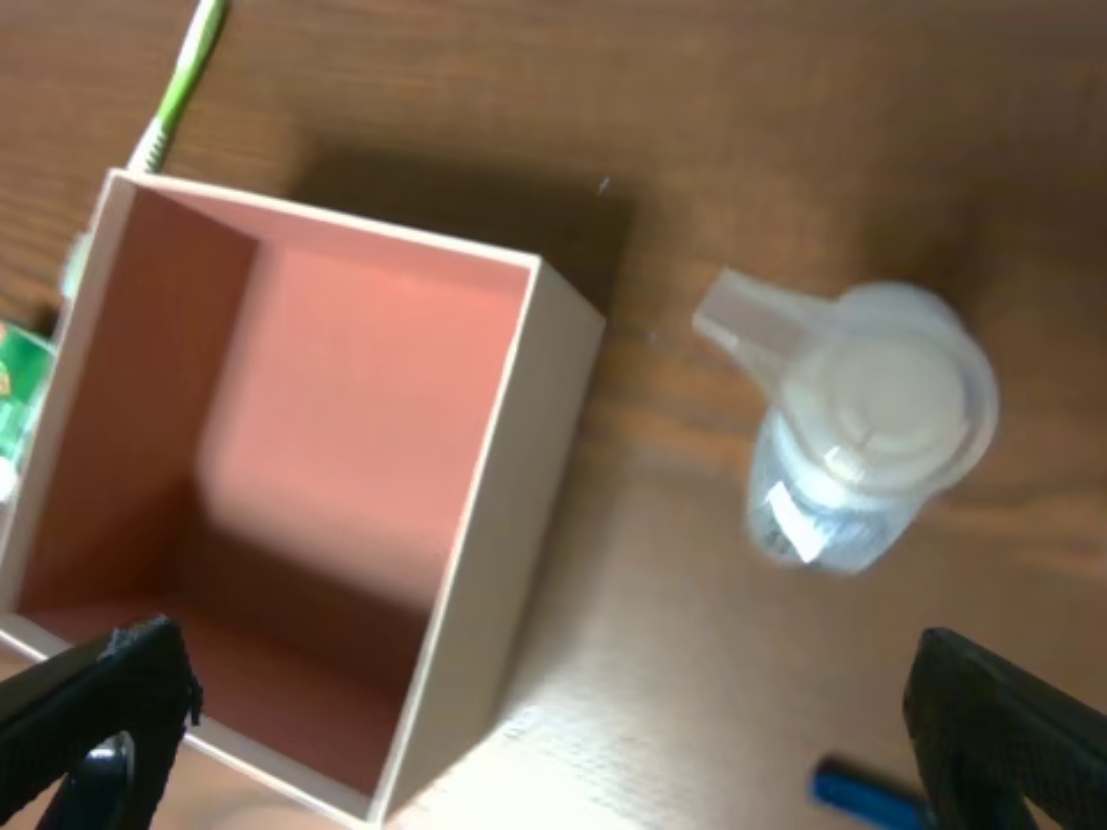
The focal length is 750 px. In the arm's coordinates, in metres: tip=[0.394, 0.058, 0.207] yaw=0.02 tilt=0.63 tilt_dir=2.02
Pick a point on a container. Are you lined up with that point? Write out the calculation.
Container: pixel (496, 554)
Spot straight below the gripper: (696, 570)
Gap right in the image ~ -0.066 m
Gap up in the image ~ 0.007 m
Image right, in the arm's axes = (cos(yaw), sin(yaw)) = (cos(0.02), sin(0.02)) = (1.000, 0.020)
Image up, in the arm's axes = (-sin(yaw), cos(yaw)) = (-0.020, 1.000)
Move = gap right * image right + gap up * image up = -0.066 * (1.000, 0.020) + 0.007 * (-0.020, 1.000) = (-0.066, 0.006) m
Target = tip + move = (0.394, 0.058) + (-0.066, 0.006) = (0.328, 0.064) m
Length of the move = sqrt((-0.066)**2 + 0.006**2) = 0.066 m
Lined up (within 0.02 m)? 0.066 >= 0.02, so no
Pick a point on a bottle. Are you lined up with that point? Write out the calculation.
Bottle: pixel (868, 439)
Spot straight below the gripper: (696, 570)
Gap right in the image ~ 0.050 m
Gap up in the image ~ 0.038 m
Image right, in the arm's axes = (cos(yaw), sin(yaw)) = (cos(0.02), sin(0.02)) = (1.000, 0.020)
Image up, in the arm's axes = (-sin(yaw), cos(yaw)) = (-0.020, 1.000)
Move = gap right * image right + gap up * image up = 0.050 * (1.000, 0.020) + 0.038 * (-0.020, 1.000) = (0.049, 0.039) m
Target = tip + move = (0.394, 0.058) + (0.049, 0.039) = (0.443, 0.097) m
Length of the move = sqrt(0.049**2 + 0.039**2) = 0.063 m
Lined up (within 0.02 m)? 0.063 >= 0.02, so no
